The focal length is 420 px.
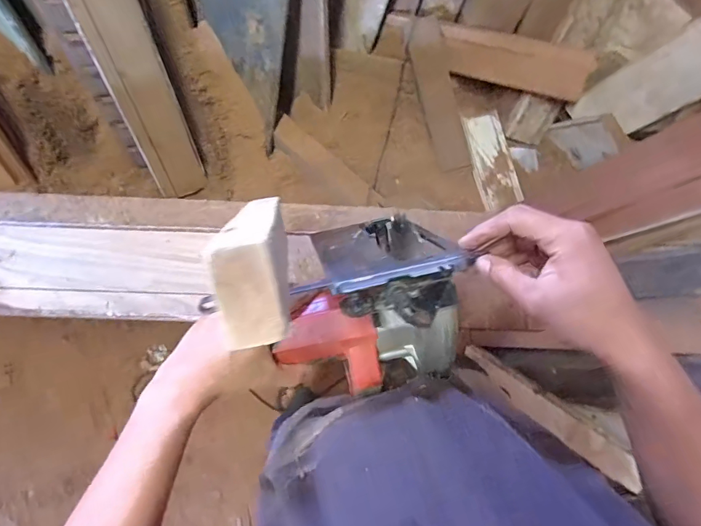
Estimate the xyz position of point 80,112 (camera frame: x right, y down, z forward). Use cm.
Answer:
(-83.0, -46.3, 131.4)

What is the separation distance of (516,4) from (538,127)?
38.0 cm

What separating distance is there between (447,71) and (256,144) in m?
0.631

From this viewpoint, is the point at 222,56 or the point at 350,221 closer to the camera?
the point at 350,221

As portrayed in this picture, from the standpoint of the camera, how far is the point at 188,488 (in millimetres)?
1312

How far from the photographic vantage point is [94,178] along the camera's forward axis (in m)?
1.288

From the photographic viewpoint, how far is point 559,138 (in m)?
1.367

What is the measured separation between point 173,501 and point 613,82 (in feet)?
5.929

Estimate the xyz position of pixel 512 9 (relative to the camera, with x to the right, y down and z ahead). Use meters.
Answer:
(0.494, -0.772, 1.279)

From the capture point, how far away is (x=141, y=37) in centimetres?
98.6

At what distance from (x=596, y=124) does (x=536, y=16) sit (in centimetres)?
36.7

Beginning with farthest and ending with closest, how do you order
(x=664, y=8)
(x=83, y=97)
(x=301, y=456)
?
(x=83, y=97) → (x=664, y=8) → (x=301, y=456)

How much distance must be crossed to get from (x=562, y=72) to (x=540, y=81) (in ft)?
0.196

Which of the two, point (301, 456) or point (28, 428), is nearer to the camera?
point (301, 456)

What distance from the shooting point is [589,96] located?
1306 mm

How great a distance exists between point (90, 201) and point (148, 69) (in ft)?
1.528

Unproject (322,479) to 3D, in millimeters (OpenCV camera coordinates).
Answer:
(-19, 150, 294)

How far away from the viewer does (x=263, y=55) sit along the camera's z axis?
1.091 m

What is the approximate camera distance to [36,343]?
4.543 ft

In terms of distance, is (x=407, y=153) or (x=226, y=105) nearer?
(x=226, y=105)

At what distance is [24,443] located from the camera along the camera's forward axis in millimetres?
1342

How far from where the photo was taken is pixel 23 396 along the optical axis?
4.479 ft

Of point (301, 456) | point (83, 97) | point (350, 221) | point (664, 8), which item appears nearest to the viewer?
point (301, 456)
